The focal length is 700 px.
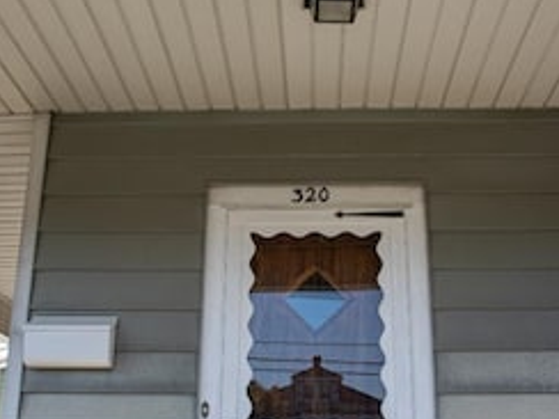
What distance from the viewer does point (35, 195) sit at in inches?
126

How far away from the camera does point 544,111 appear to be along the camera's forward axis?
127 inches

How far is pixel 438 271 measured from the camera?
3.00 metres

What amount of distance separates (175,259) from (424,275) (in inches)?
42.7

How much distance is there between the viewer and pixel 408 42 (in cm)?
283

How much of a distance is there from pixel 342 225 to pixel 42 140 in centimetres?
142

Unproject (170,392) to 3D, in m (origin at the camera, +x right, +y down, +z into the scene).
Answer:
(-0.45, 0.77, 2.86)

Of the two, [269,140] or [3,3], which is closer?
[3,3]

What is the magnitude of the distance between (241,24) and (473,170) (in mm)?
1203

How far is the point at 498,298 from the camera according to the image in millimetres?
2962

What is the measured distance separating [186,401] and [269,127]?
4.18 feet

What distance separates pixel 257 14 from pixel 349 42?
382 millimetres

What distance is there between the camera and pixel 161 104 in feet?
10.7

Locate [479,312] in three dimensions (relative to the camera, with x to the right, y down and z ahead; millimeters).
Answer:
(859, 445, 2940)

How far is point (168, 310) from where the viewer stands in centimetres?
299

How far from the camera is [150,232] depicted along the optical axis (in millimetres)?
3121

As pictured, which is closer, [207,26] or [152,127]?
[207,26]

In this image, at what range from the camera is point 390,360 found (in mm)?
2898

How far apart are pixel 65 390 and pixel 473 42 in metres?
2.17

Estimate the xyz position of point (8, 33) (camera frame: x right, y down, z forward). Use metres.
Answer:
(-1.04, -0.67, 2.85)
